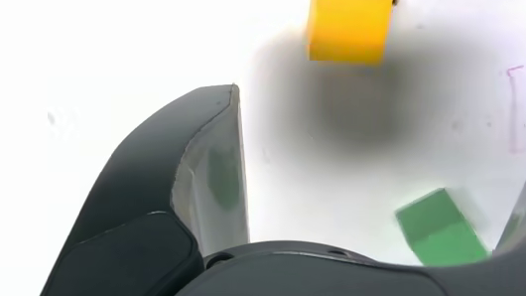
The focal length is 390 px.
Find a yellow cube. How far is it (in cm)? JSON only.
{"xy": [349, 15], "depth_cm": 21.0}
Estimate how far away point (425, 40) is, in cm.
24.6
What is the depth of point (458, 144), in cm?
27.1
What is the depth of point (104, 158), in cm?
31.3
